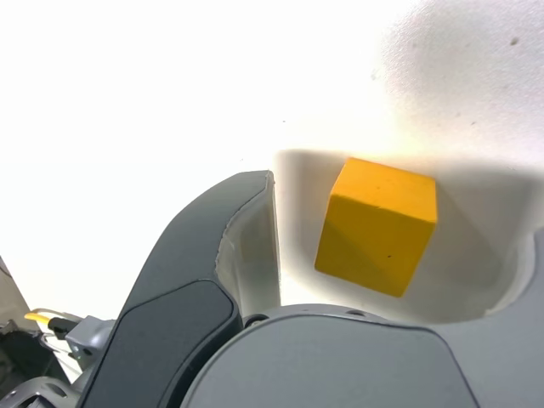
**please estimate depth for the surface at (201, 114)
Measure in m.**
~0.177 meters

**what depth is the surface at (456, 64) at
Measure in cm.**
~12.5 centimeters

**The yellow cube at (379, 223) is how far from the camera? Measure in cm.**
~12.7 centimeters

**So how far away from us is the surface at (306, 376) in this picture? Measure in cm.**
~5.3 centimeters

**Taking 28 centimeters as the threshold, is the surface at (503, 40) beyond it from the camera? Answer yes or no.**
no

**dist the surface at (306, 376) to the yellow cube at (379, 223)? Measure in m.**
~0.084 meters

